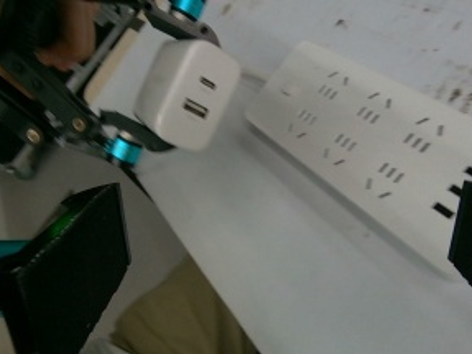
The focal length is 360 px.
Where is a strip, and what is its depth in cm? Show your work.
Pixel: (400, 149)
Edges: (354, 203), (432, 99)
Apparent size = sqrt((432 - 354)^2 + (203 - 99)^2) = 130 px
Physical size ≈ 8.6 cm
Distance from the camera = focal length * physical size / apparent size = 360 * 8.6 / 130 = 23.8 cm
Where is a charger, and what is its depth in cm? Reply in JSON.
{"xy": [188, 91], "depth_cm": 15.7}
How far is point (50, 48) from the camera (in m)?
0.204
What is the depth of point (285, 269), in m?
0.285
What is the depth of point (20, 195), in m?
1.577
